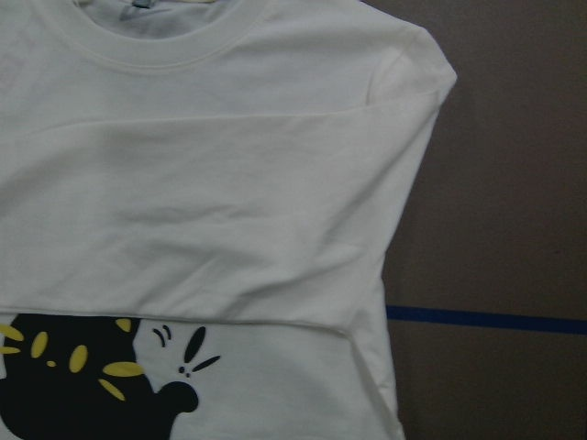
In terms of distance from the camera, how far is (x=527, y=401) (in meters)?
0.294

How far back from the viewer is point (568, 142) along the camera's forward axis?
12.08 inches

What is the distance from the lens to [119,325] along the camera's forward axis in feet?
0.986

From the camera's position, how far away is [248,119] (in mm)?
313

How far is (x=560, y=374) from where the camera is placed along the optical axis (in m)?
0.295

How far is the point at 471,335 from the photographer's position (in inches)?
11.74

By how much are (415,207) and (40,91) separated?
0.291m

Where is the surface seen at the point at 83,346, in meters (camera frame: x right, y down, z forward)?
(-0.151, 0.091, 0.301)

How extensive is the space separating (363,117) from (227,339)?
187 millimetres

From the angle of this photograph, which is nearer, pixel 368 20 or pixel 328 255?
pixel 328 255

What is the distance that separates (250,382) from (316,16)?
0.892 ft

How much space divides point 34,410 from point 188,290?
0.138 m

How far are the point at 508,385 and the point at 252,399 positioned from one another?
17.9 cm

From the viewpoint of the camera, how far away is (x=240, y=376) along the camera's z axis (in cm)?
29.7

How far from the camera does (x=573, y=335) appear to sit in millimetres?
297

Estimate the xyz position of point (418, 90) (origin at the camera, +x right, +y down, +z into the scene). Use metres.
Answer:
(0.091, -0.094, 0.311)

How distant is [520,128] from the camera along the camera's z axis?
308 millimetres

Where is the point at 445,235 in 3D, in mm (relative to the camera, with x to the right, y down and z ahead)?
(108, 12, 303)

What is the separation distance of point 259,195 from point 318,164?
0.160ft
